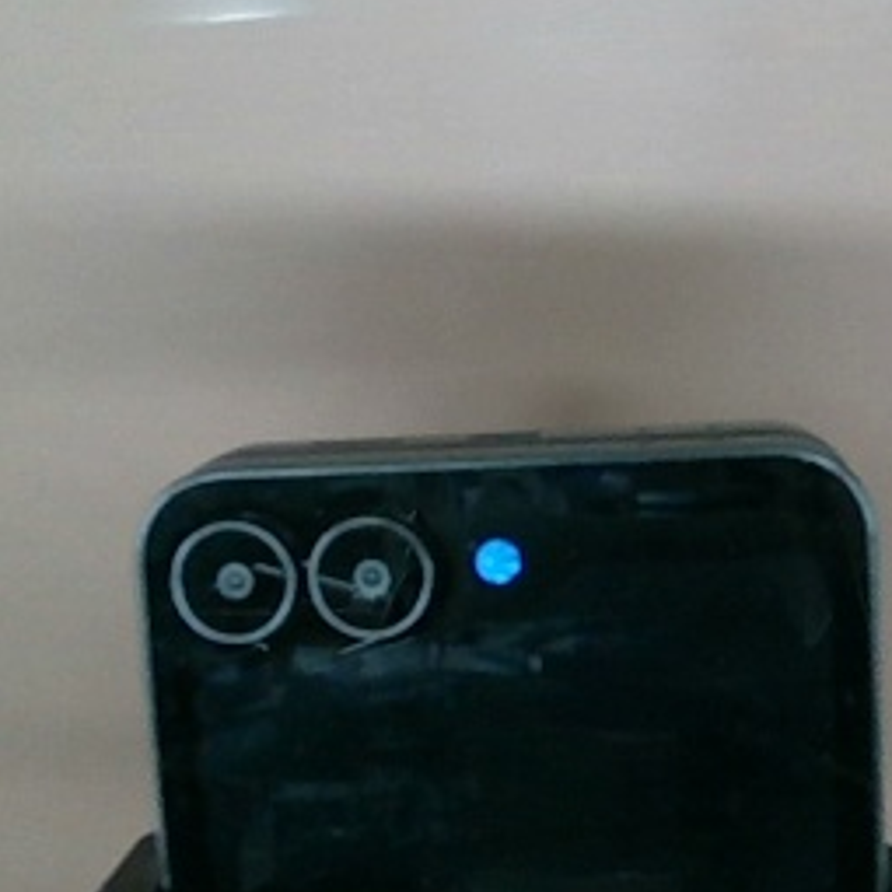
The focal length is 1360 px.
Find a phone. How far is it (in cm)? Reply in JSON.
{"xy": [515, 704], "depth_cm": 12.6}
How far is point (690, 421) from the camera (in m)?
0.263
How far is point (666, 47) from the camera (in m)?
0.248
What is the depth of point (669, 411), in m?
0.263
